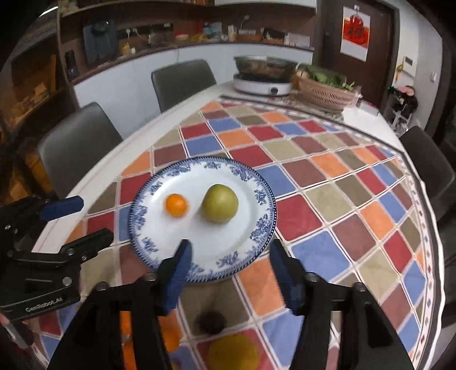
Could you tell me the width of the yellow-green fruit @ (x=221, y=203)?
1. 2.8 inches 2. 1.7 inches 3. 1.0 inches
2
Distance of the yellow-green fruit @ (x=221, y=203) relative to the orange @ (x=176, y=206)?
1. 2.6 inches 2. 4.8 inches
1
